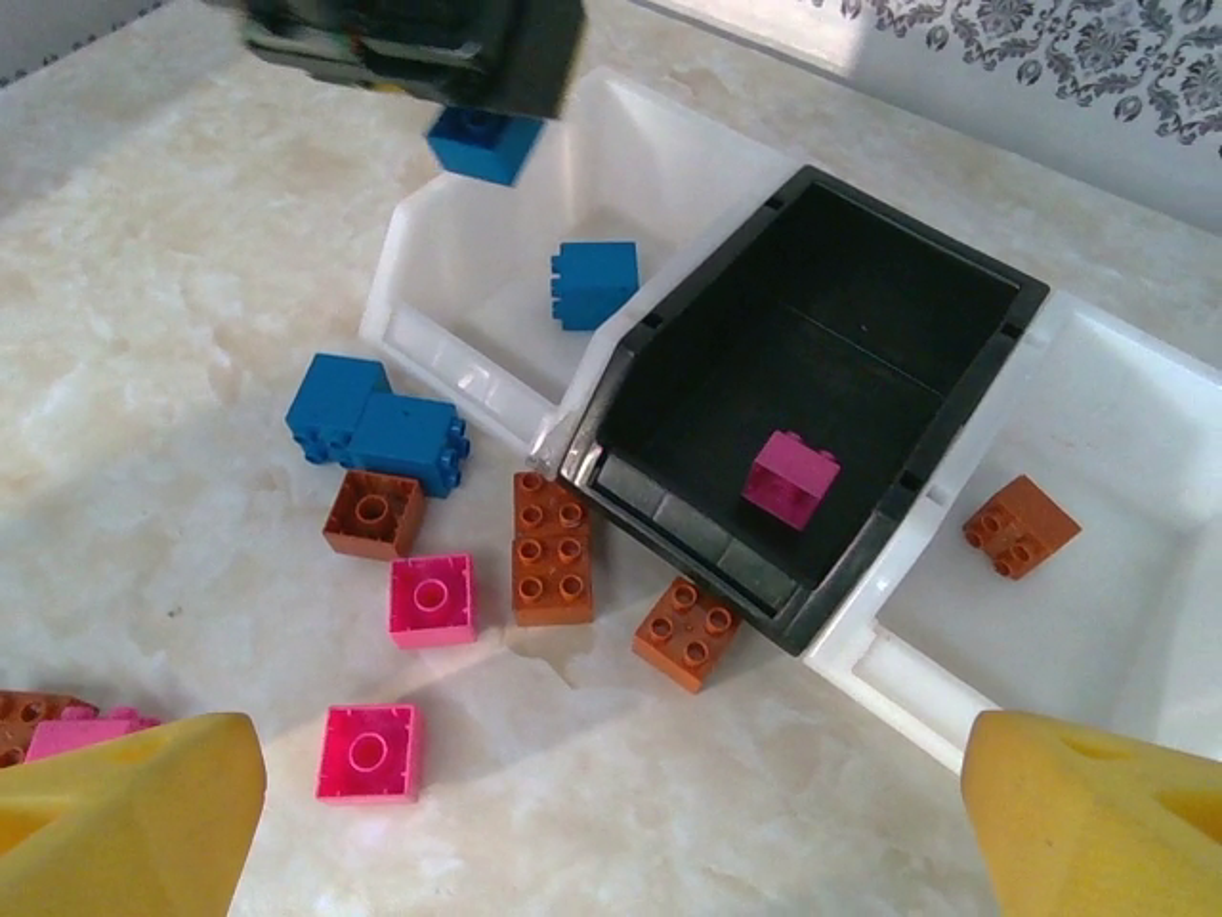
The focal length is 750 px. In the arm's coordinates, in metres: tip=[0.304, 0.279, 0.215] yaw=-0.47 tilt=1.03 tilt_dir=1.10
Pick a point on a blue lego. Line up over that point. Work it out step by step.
Blue lego: at (478, 144)
Where the gripper would land: (608, 880)
Error right in the image ≈ -0.041 m
Error up in the image ≈ 0.192 m
Image right, in the arm's axes = (cos(yaw), sin(yaw)) = (cos(-0.47), sin(-0.47)) = (0.892, -0.453)
Image up, in the arm's axes = (-sin(yaw), cos(yaw)) = (0.453, 0.892)
Move = error right * image right + error up * image up = -0.041 * (0.892, -0.453) + 0.192 * (0.453, 0.892) = (0.050, 0.190) m
New position = tip + move = (0.304, 0.279) + (0.050, 0.190) = (0.354, 0.469) m
Distance to move = sqrt(0.050^2 + 0.190^2) = 0.196 m
Lined up to begin with (within 0.02 m)? 0.196 >= 0.02, so no
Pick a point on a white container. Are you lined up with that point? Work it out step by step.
White container: at (634, 167)
Where the gripper would land: (608, 880)
Error right in the image ≈ 0.015 m
Error up in the image ≈ 0.333 m
Image right, in the arm's axes = (cos(yaw), sin(yaw)) = (cos(-0.47), sin(-0.47)) = (0.892, -0.453)
Image up, in the arm's axes = (-sin(yaw), cos(yaw)) = (0.453, 0.892)
Move = error right * image right + error up * image up = 0.015 * (0.892, -0.453) + 0.333 * (0.453, 0.892) = (0.164, 0.290) m
New position = tip + move = (0.304, 0.279) + (0.164, 0.290) = (0.468, 0.569) m
Distance to move = sqrt(0.164^2 + 0.290^2) = 0.333 m
Lined up (within 0.02 m)? 0.333 >= 0.02, so no
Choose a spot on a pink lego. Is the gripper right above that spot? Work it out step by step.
Pink lego: at (791, 476)
Where the gripper would land: (608, 880)
Error right in the image ≈ 0.076 m
Error up in the image ≈ 0.145 m
Image right, in the arm's axes = (cos(yaw), sin(yaw)) = (cos(-0.47), sin(-0.47)) = (0.892, -0.453)
Image up, in the arm's axes = (-sin(yaw), cos(yaw)) = (0.453, 0.892)
Move = error right * image right + error up * image up = 0.076 * (0.892, -0.453) + 0.145 * (0.453, 0.892) = (0.133, 0.095) m
New position = tip + move = (0.304, 0.279) + (0.133, 0.095) = (0.437, 0.374) m
Distance to move = sqrt(0.133^2 + 0.095^2) = 0.163 m
Lined up (within 0.02 m)? 0.163 >= 0.02, so no
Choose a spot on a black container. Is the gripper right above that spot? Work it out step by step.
Black container: at (846, 325)
Where the gripper would land: (608, 880)
Error right in the image ≈ 0.123 m
Error up in the image ≈ 0.249 m
Image right, in the arm's axes = (cos(yaw), sin(yaw)) = (cos(-0.47), sin(-0.47)) = (0.892, -0.453)
Image up, in the arm's axes = (-sin(yaw), cos(yaw)) = (0.453, 0.892)
Move = error right * image right + error up * image up = 0.123 * (0.892, -0.453) + 0.249 * (0.453, 0.892) = (0.223, 0.166) m
New position = tip + move = (0.304, 0.279) + (0.223, 0.166) = (0.527, 0.445) m
Distance to move = sqrt(0.223^2 + 0.166^2) = 0.278 m
Lined up (within 0.02 m)? 0.278 >= 0.02, so no
